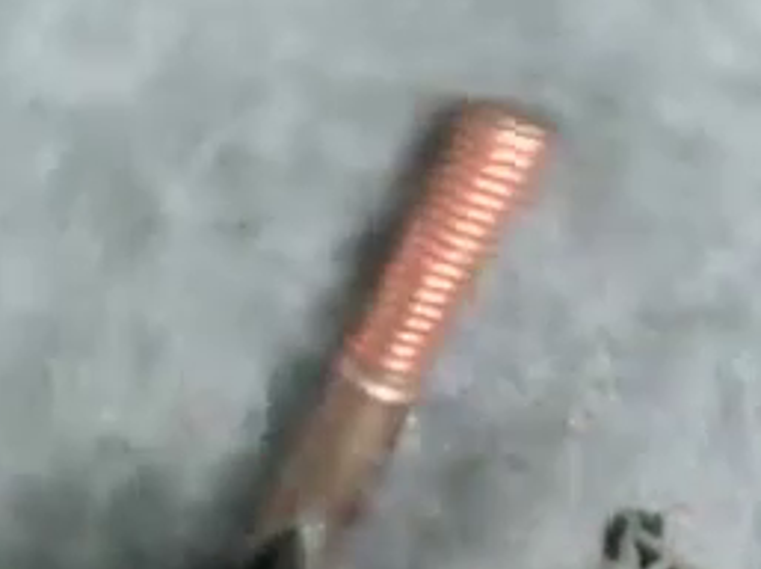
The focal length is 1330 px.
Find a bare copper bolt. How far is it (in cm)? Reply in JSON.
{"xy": [481, 179], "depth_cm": 12.8}
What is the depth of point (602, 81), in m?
0.127
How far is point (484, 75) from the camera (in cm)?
12.7
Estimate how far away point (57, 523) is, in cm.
14.8
